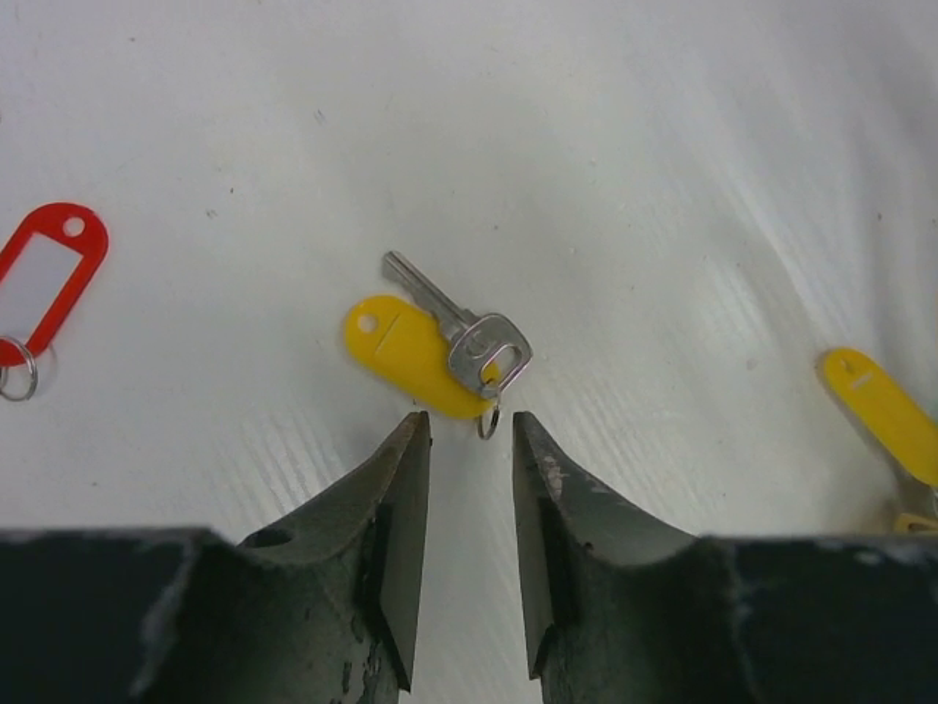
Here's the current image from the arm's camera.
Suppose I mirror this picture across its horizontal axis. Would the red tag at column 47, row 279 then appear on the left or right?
Left.
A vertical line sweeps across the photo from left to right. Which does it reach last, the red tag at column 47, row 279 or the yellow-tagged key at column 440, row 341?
The yellow-tagged key.
